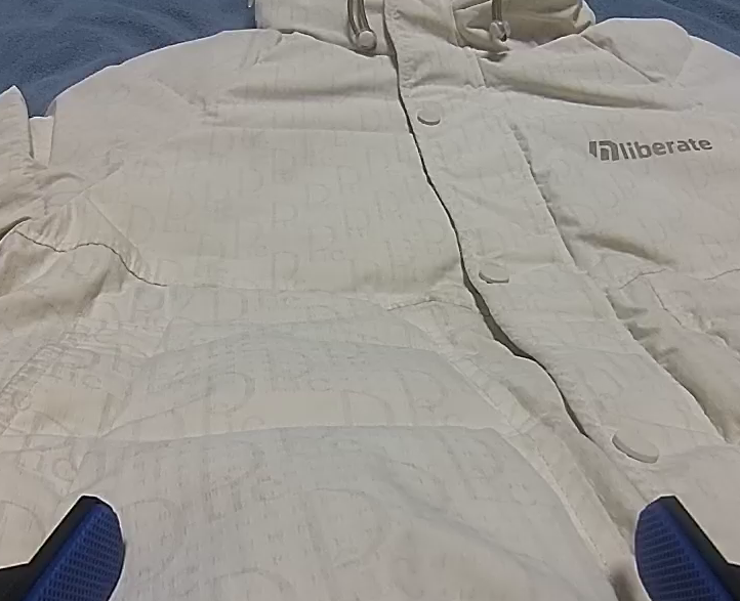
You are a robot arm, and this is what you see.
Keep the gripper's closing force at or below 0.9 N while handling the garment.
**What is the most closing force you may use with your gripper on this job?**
0.9 N

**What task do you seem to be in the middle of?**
I seem to be handling a garment laid out flat, perhaps to fold it.

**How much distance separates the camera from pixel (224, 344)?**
0.217m

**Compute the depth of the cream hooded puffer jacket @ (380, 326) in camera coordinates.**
0.258m

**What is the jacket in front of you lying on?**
The jacket is lying on a blue fabric surface.

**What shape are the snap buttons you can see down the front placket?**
Round and flat

